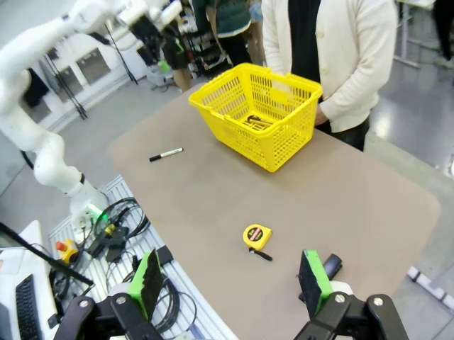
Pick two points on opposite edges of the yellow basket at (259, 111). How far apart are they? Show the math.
Actual size ≈ 27.5 cm
Opposite edges: (231, 148), (277, 75)
Size in pixels = √((277 - 231)² + (148 - 75)²) = 86 px
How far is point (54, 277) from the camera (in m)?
0.85
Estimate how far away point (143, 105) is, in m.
3.33
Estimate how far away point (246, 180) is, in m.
0.75
